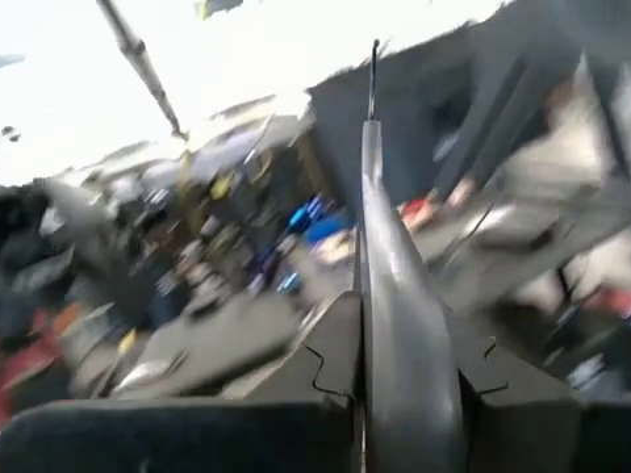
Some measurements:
Out of point x=232, y=213 and point x=167, y=162, closest to the camera is point x=232, y=213.
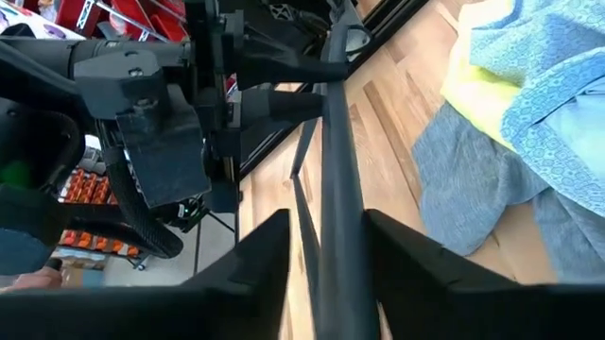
Out of point x=517, y=217 and point x=493, y=28, closest to the camera is point x=517, y=217.
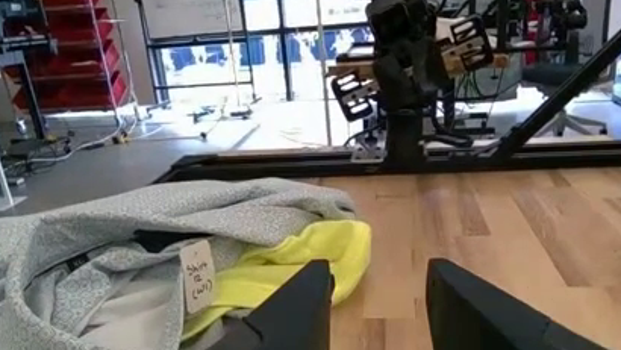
Out of point x=179, y=199 and point x=140, y=325, closest to the camera is point x=140, y=325.
